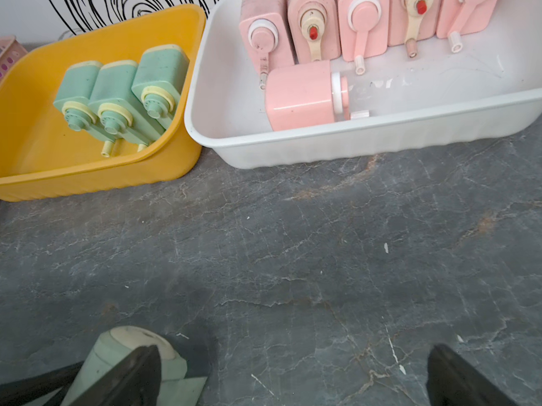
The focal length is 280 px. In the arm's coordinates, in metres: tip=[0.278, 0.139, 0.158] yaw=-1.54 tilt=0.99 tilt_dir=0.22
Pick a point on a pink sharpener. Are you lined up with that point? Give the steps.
Pink sharpener: at (263, 13)
Where the gripper would land if it went straight down: (344, 362)
Offset right in the image ≈ -0.057 m
Offset up in the image ≈ 0.324 m
Image right, in the arm's axes = (cos(yaw), sin(yaw)) = (cos(-1.54), sin(-1.54)) = (0.031, -1.000)
Image up, in the arm's axes = (-sin(yaw), cos(yaw)) = (1.000, 0.031)
Move = offset right × image right + offset up × image up = -0.057 × (0.031, -1.000) + 0.324 × (1.000, 0.031) = (0.322, 0.067) m
New position = tip + move = (0.278, 0.139) + (0.322, 0.067) = (0.600, 0.206) m
Distance to move = √(0.322² + 0.067²) = 0.329 m
Lined up (within 0.02 m)? 0.329 ≥ 0.02, so no
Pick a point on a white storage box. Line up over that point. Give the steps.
White storage box: at (492, 75)
Where the gripper would land if it went straight down: (344, 362)
Offset right in the image ≈ 0.177 m
Offset up in the image ≈ 0.254 m
Image right, in the arm's axes = (cos(yaw), sin(yaw)) = (cos(-1.54), sin(-1.54)) = (0.031, -1.000)
Image up, in the arm's axes = (-sin(yaw), cos(yaw)) = (1.000, 0.031)
Move = offset right × image right + offset up × image up = 0.177 × (0.031, -1.000) + 0.254 × (1.000, 0.031) = (0.259, -0.169) m
New position = tip + move = (0.278, 0.139) + (0.259, -0.169) = (0.537, -0.030) m
Distance to move = √(0.259² + (-0.169)²) = 0.309 m
Lined up before the move (within 0.02 m)? 0.309 ≥ 0.02, so no
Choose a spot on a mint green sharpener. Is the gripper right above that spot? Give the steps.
Mint green sharpener: at (157, 85)
Where the gripper would land if it went straight down: (344, 362)
Offset right in the image ≈ -0.182 m
Offset up in the image ≈ 0.257 m
Image right, in the arm's axes = (cos(yaw), sin(yaw)) = (cos(-1.54), sin(-1.54)) = (0.031, -1.000)
Image up, in the arm's axes = (-sin(yaw), cos(yaw)) = (1.000, 0.031)
Move = offset right × image right + offset up × image up = -0.182 × (0.031, -1.000) + 0.257 × (1.000, 0.031) = (0.251, 0.190) m
New position = tip + move = (0.278, 0.139) + (0.251, 0.190) = (0.529, 0.329) m
Distance to move = √(0.251² + 0.190²) = 0.315 m
Lined up (within 0.02 m)? 0.315 ≥ 0.02, so no
